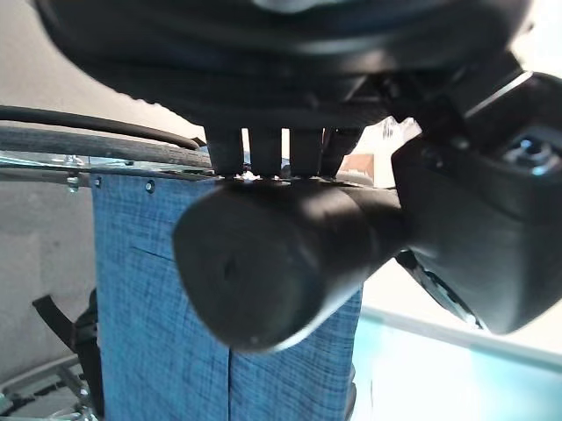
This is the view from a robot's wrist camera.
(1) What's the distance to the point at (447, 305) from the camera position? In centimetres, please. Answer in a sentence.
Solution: Looking through the camera, the point at (447, 305) is about 8.1 cm away.
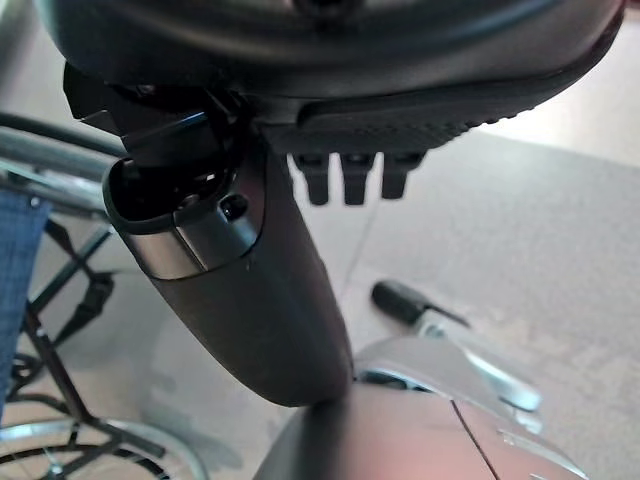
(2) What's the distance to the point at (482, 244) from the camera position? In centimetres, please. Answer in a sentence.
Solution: Looking through the camera, the point at (482, 244) is about 58.9 cm away.
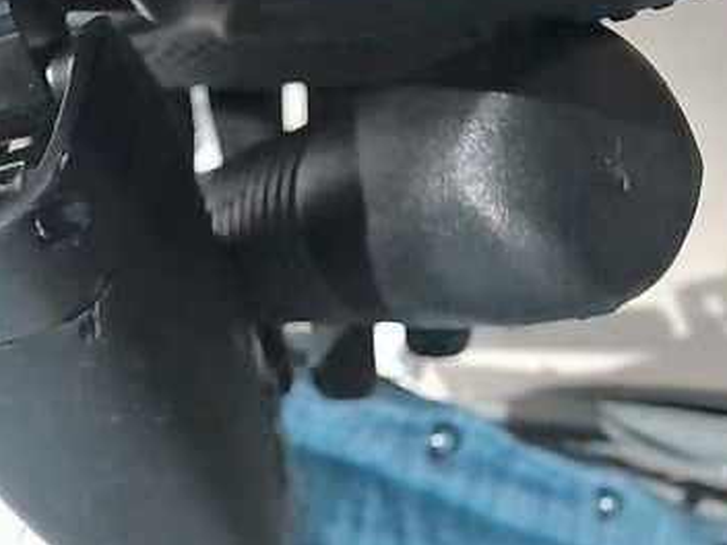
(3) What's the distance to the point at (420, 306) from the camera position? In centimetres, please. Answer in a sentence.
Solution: Looking through the camera, the point at (420, 306) is about 9.2 cm away.
